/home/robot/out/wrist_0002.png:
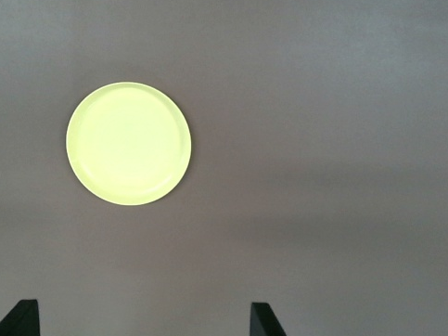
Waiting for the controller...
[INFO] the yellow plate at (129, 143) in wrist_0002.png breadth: 7.4 in
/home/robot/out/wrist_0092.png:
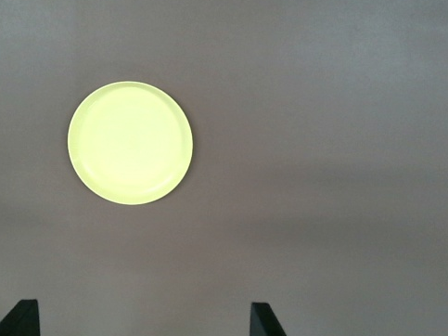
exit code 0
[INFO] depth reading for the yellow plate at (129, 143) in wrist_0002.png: 21.4 in
